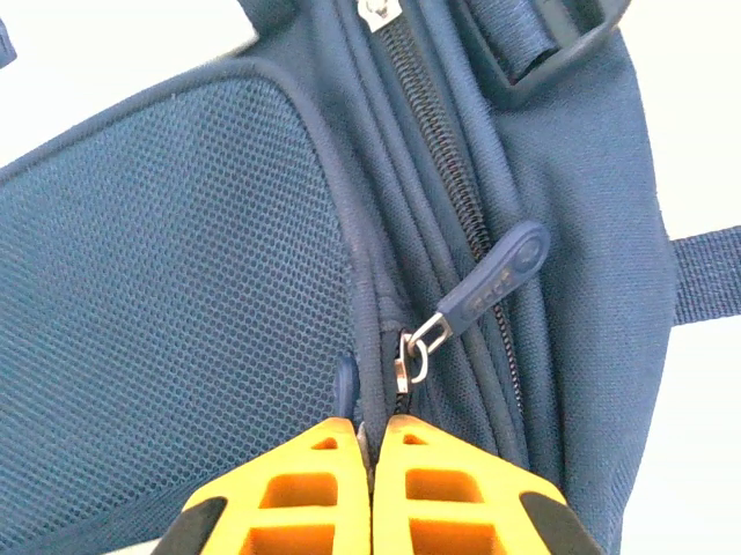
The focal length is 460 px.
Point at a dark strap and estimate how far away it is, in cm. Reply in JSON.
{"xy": [709, 289], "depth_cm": 12.2}
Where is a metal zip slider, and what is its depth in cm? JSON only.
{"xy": [515, 259], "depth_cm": 10.2}
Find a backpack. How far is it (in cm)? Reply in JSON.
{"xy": [237, 236], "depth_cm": 12.4}
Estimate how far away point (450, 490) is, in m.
0.07
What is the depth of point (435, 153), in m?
0.13
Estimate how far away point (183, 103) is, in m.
0.13
